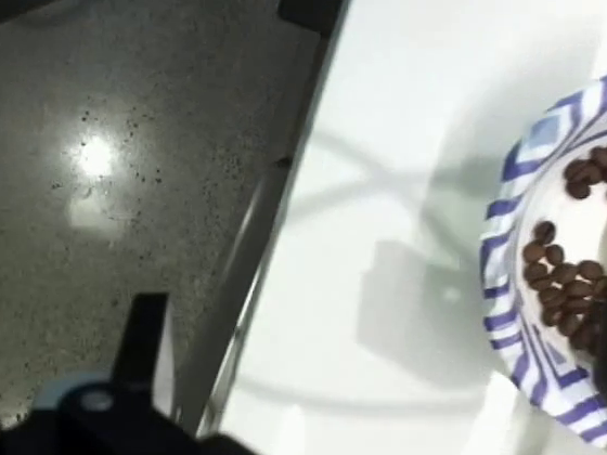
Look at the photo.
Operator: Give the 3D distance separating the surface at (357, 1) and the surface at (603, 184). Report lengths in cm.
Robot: 13 cm.
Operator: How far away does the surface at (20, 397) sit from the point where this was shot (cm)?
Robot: 119 cm.
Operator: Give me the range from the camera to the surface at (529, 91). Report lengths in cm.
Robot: 33 cm.
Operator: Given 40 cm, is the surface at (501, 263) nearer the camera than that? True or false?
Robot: True.
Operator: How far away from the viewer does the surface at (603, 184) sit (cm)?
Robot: 34 cm.
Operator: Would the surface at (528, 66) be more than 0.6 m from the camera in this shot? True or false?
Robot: False.
